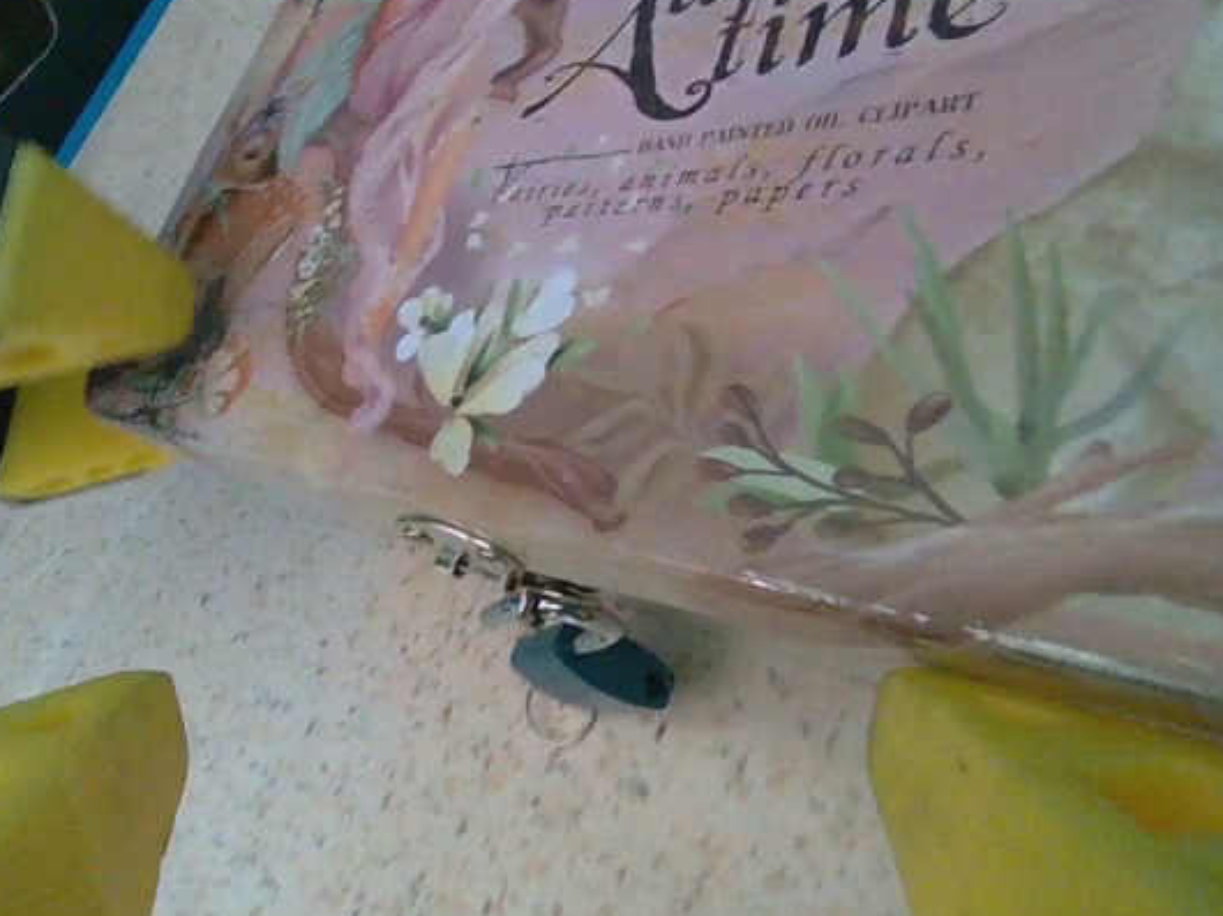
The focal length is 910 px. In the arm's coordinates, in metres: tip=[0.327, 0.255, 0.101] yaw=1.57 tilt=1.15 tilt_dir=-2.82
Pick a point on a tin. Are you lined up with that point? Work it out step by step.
Tin: pixel (811, 162)
Where the gripper would land, going straight down: (832, 818)
Offset right in the image: about 0.041 m, ignoring height (the point only appears left of the landing spot because of the viewpoint)
Offset up in the image: about 0.059 m
Image right, in the arm's axes = (cos(yaw), sin(yaw)) = (cos(1.57), sin(1.57)) = (0.001, 1.000)
Image up, in the arm's axes = (-sin(yaw), cos(yaw)) = (-1.000, 0.001)
Move = offset right * image right + offset up * image up = 0.041 * (0.001, 1.000) + 0.059 * (-1.000, 0.001) = (-0.059, 0.041) m
Target = tip + move = (0.327, 0.255) + (-0.059, 0.041) = (0.268, 0.296) m
Length of the move = sqrt((-0.059)^2 + 0.041^2) = 0.072 m
Lined up (within 0.02 m)? 0.072 >= 0.02, so no
